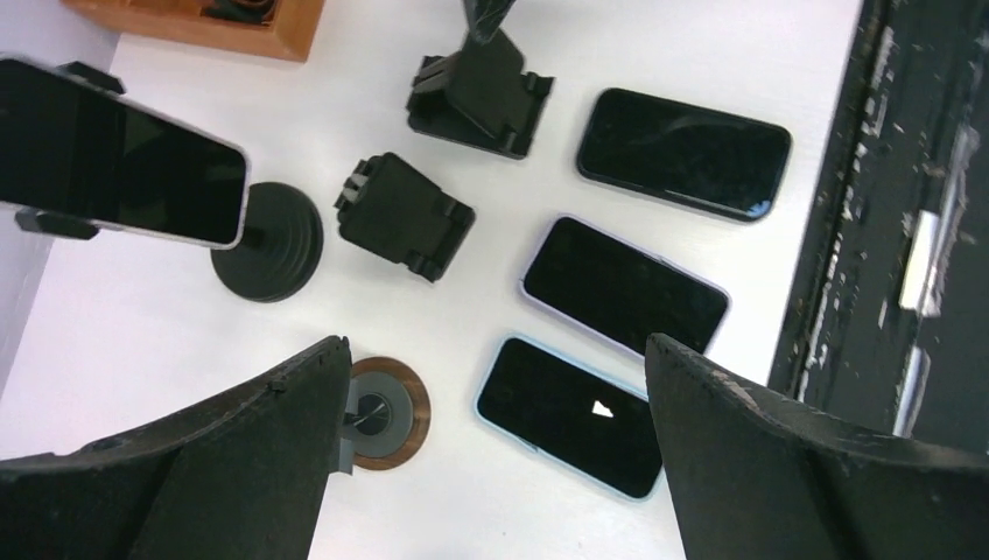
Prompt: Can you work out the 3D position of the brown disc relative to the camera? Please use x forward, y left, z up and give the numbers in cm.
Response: [42.6, 9.5, -7.2]

